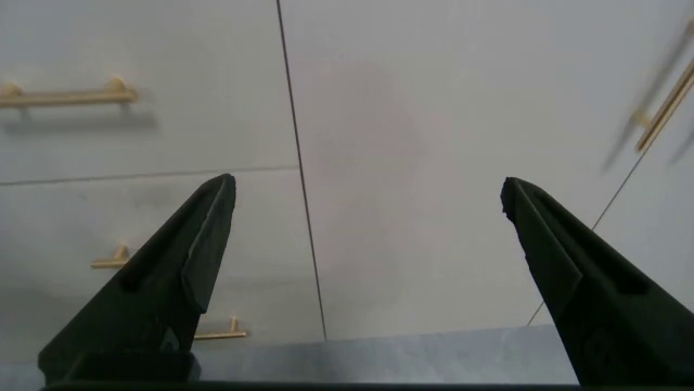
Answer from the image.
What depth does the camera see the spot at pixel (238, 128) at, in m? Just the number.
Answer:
0.335
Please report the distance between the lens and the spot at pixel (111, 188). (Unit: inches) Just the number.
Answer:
14.9
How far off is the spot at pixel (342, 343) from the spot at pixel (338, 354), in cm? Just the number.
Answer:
2.4
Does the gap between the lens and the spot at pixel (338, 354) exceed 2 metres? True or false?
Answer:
false
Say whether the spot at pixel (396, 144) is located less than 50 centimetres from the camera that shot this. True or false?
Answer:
true
